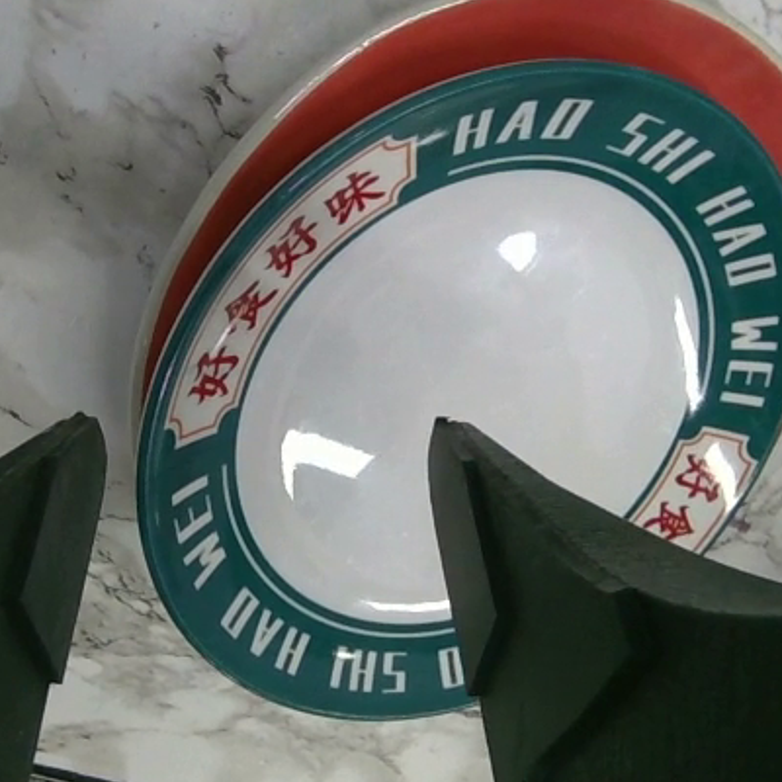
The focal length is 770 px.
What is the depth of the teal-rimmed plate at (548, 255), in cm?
19.8
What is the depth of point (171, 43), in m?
0.176
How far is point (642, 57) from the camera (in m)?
0.178
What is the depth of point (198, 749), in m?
0.277
